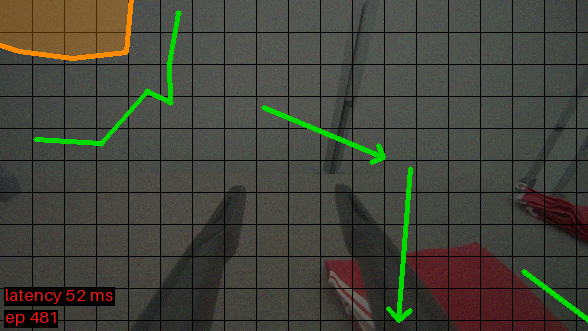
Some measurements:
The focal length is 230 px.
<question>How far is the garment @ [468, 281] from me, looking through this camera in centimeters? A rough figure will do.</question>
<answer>21cm</answer>
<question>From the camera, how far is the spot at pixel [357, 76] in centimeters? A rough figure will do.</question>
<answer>68cm</answer>
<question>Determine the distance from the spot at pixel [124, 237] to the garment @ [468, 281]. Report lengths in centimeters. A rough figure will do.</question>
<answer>37cm</answer>
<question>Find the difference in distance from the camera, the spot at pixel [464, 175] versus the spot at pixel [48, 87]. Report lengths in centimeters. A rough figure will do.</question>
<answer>45cm</answer>
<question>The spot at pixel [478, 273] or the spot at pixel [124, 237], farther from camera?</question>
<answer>The spot at pixel [124, 237]</answer>
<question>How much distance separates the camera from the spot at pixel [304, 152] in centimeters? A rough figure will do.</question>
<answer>74cm</answer>
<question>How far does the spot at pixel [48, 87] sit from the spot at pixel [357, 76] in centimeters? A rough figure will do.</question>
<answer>79cm</answer>
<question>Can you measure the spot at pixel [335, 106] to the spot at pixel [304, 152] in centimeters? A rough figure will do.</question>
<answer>17cm</answer>
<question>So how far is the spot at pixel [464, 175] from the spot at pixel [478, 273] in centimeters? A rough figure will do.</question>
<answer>89cm</answer>
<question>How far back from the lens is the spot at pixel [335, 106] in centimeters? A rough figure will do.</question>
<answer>70cm</answer>
